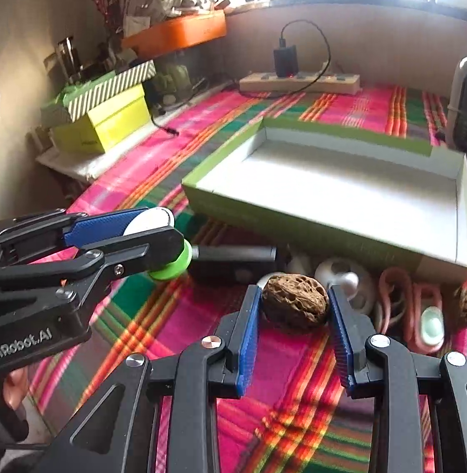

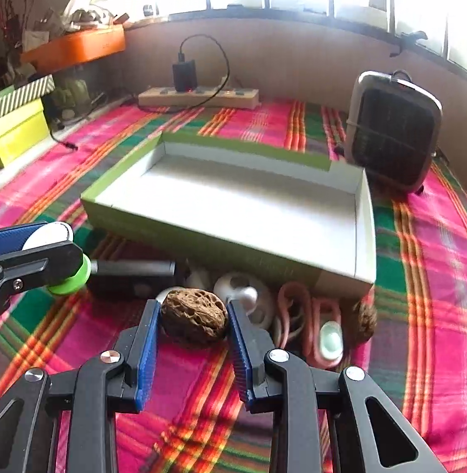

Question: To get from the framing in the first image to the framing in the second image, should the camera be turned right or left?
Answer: Right.

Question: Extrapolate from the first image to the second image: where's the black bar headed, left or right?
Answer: Left.

